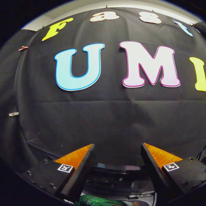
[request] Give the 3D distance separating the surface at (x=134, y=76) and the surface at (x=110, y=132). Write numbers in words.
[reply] thirty-seven centimetres
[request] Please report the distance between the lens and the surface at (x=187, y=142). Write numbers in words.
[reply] forty-one centimetres
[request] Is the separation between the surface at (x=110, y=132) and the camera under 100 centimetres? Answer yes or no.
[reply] yes
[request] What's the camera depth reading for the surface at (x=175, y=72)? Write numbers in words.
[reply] forty centimetres
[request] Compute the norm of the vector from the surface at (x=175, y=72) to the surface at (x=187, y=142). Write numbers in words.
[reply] fifty-eight centimetres
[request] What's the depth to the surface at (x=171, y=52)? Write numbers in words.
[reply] thirty-eight centimetres
